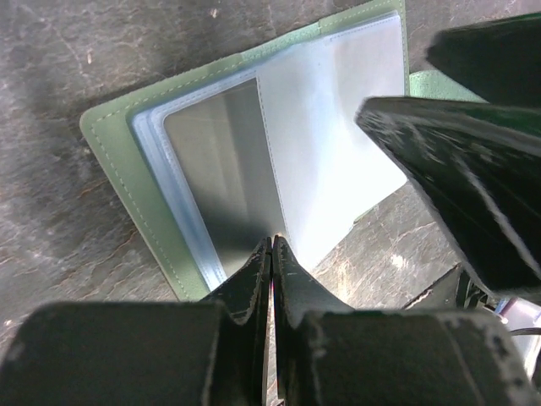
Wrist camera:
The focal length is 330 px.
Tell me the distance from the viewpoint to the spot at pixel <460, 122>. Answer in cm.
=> 9.3 centimeters.
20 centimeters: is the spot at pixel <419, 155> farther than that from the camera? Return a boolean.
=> False
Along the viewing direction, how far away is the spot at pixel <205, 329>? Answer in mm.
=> 32 millimeters.
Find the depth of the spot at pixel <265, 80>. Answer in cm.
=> 13.3 centimeters.
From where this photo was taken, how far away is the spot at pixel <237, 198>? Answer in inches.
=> 5.5 inches.
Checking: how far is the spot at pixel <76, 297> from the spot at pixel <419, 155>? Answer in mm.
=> 129 millimeters.
